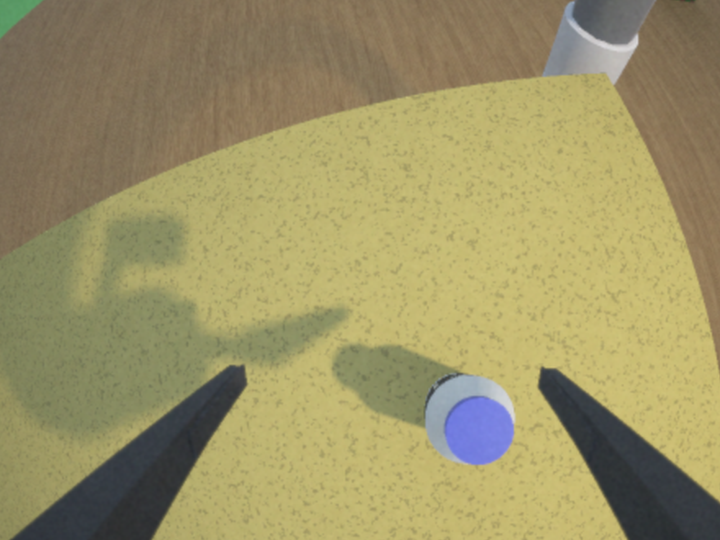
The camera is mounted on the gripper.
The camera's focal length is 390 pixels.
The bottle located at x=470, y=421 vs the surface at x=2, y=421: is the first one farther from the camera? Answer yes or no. No.
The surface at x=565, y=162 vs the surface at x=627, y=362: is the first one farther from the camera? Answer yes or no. Yes.
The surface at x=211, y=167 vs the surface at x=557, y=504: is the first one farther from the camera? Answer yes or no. Yes.
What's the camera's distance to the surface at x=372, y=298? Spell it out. Twenty-nine centimetres.
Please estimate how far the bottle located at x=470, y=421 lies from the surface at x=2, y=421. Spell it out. Fifty-seven centimetres.
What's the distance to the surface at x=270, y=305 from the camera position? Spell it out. Thirty centimetres.
